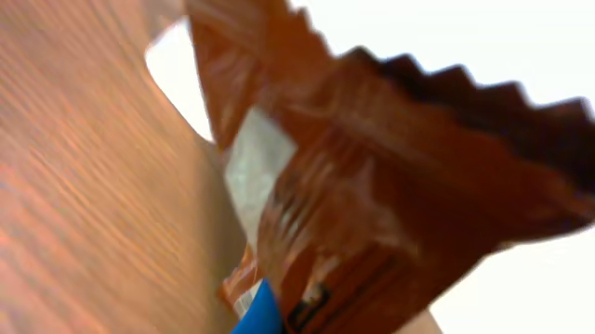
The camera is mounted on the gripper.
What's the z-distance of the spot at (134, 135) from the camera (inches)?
10.6 in
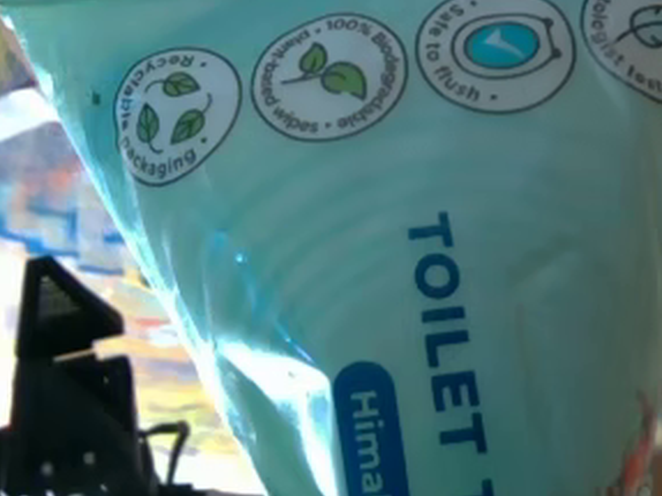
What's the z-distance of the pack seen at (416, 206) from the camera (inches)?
3.0 in
